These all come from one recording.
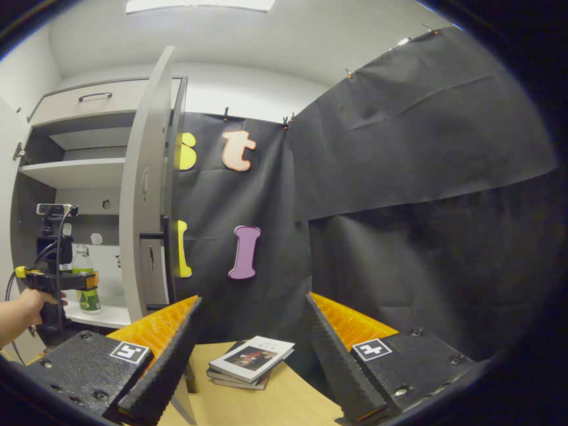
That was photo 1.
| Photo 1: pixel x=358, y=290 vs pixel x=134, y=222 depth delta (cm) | 52.9 |
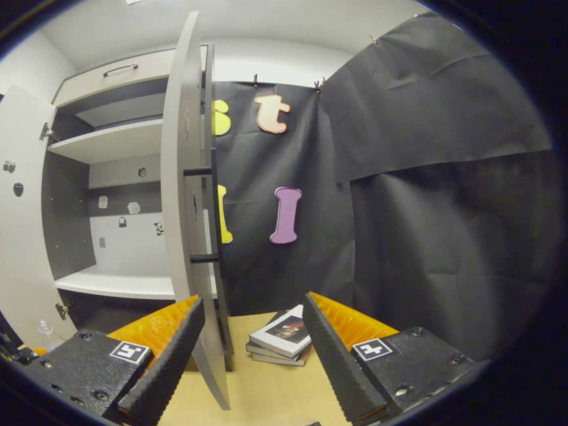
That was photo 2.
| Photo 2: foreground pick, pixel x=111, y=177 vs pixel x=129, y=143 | pixel x=129, y=143 |
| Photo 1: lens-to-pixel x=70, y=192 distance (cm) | 44.7 |
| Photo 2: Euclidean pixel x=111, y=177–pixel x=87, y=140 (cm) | 25.3 |
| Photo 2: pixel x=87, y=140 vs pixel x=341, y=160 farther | pixel x=341, y=160 |
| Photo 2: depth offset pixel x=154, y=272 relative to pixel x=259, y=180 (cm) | -36.3 |
